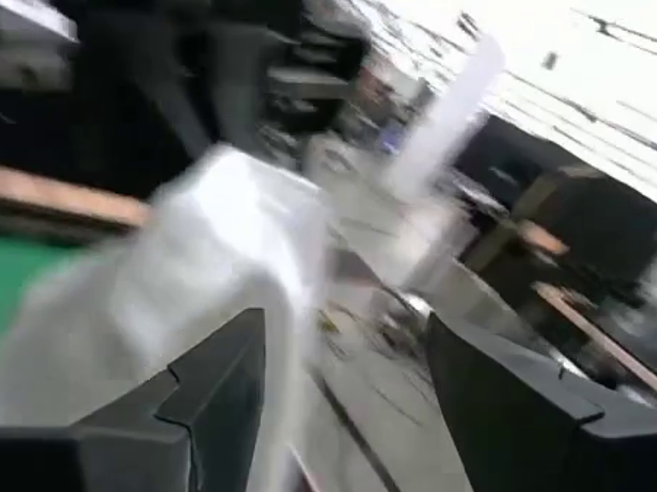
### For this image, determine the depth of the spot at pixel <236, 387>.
76mm.

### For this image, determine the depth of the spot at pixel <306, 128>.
242mm.

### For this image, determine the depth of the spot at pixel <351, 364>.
2572mm.

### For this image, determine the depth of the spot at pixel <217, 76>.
166mm.

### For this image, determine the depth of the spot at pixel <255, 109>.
175mm.

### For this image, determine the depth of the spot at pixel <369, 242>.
4570mm.

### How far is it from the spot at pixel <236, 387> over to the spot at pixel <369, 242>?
4513mm.

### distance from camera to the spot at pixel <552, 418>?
63mm.

